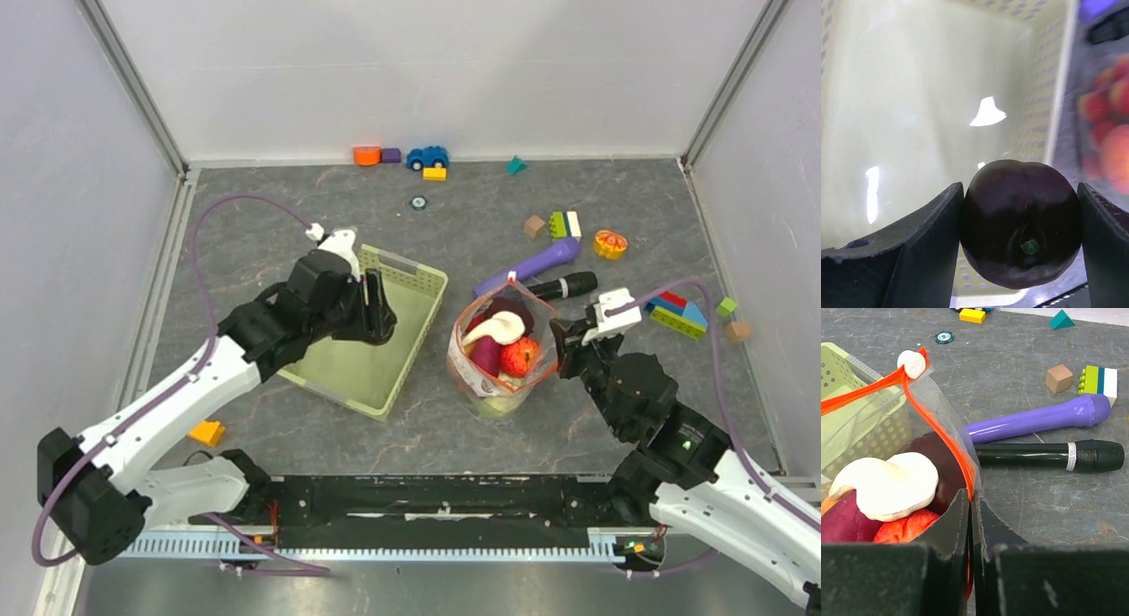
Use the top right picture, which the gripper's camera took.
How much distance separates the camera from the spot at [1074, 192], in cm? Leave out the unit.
12.6
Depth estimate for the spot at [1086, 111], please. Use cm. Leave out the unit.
29.1
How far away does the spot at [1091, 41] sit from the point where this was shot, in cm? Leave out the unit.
31.7
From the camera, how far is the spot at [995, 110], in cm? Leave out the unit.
31.5
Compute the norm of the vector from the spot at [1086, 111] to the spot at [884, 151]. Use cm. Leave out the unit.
21.7
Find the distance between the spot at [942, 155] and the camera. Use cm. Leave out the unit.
30.9
